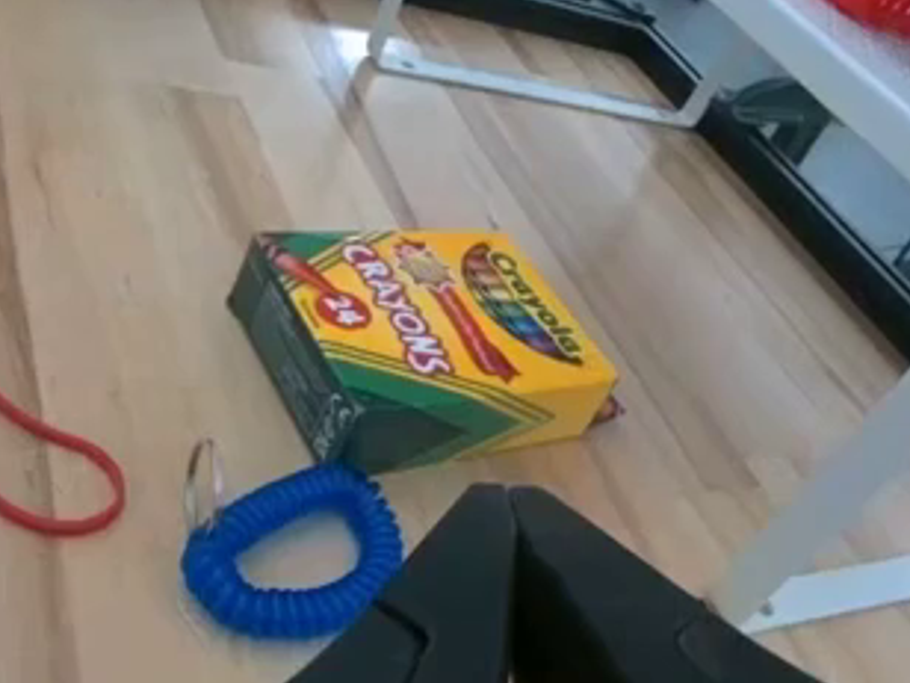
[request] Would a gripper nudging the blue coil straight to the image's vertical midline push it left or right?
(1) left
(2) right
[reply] (2) right
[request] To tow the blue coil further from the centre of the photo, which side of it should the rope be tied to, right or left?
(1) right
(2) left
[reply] (2) left
